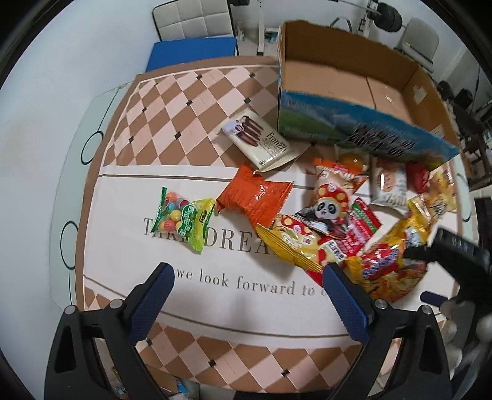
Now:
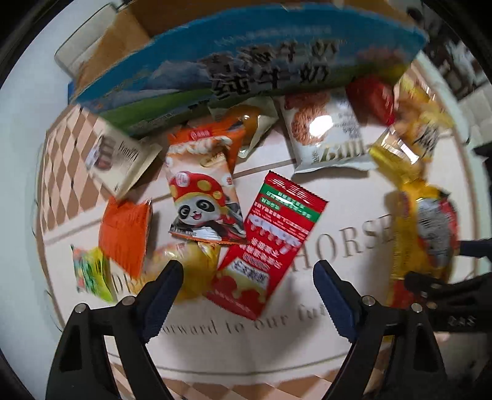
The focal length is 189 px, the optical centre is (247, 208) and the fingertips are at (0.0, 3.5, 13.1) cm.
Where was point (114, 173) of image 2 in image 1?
[261, 151]
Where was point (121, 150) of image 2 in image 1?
[270, 138]
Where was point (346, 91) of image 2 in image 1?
[405, 167]
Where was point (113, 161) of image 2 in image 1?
[260, 142]
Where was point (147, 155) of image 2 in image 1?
[288, 152]
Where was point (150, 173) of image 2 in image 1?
[283, 165]
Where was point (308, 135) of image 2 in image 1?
[383, 185]
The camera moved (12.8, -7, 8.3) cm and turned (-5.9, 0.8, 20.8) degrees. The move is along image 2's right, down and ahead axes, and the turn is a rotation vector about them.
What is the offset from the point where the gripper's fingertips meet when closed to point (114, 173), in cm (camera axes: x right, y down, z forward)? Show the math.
Same point in image 1: (261, 151)
Lens distortion: too large to triangulate
Depth by eye ≈ 16.4 cm
Right of the camera ≈ -14.2 cm
Down from the camera ≈ -3.8 cm
From the fingertips = (right, down, depth) - fingertips = (-14.2, -3.8, 16.4) - (0.0, 3.5, 13.1) = (-14.2, -7.3, 3.3) cm
Between the fingers? no
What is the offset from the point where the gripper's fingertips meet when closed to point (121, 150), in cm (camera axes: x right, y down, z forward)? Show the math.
Same point in image 1: (270, 138)
Lens distortion: too large to triangulate
Depth by eye ≈ 17.0 cm
Right of the camera ≈ -14.0 cm
Down from the camera ≈ -6.5 cm
From the fingertips = (right, down, depth) - fingertips = (-14.0, -6.5, 17.0) - (0.0, 3.5, 13.1) = (-14.0, -10.0, 3.9) cm
Between the fingers? no
